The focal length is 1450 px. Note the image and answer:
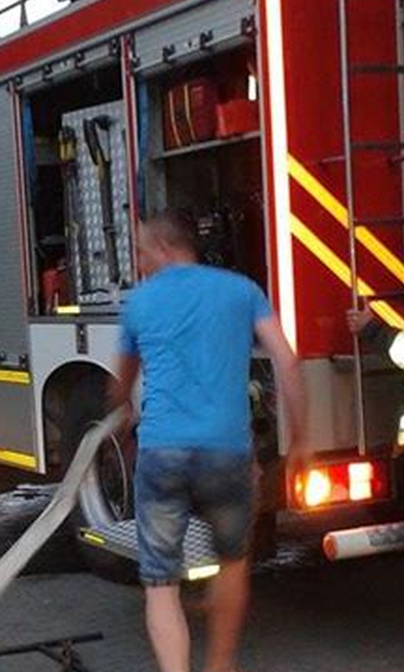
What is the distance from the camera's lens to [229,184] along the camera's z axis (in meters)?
7.01

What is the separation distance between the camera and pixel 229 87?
6.35m

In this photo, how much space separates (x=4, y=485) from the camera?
11132 mm

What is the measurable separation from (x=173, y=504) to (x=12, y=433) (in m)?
3.65

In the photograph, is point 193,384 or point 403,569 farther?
point 403,569

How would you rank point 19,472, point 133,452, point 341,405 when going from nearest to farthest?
point 341,405 < point 133,452 < point 19,472

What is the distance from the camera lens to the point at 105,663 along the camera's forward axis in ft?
19.1

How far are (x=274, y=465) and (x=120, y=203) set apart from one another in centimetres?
197

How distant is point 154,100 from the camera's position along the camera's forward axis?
6.62m

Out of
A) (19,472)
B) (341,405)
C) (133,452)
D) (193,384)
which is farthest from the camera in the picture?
(19,472)

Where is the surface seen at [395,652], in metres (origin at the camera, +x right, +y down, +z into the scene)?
(0.78, 1.27, 5.83)

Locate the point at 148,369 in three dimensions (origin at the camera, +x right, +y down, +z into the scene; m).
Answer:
(-0.18, 0.11, 4.87)

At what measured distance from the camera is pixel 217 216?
697cm

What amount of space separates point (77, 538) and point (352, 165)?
2.73 meters

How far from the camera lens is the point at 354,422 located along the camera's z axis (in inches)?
221

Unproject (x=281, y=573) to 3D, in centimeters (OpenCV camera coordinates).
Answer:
(41, 122, 744)

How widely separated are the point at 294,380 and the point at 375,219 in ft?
3.70

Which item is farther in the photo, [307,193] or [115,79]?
[115,79]

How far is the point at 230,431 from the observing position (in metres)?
4.80

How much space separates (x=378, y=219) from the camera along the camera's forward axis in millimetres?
5696

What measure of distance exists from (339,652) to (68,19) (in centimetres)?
330

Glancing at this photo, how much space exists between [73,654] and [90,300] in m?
2.30

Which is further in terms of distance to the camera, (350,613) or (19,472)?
(19,472)
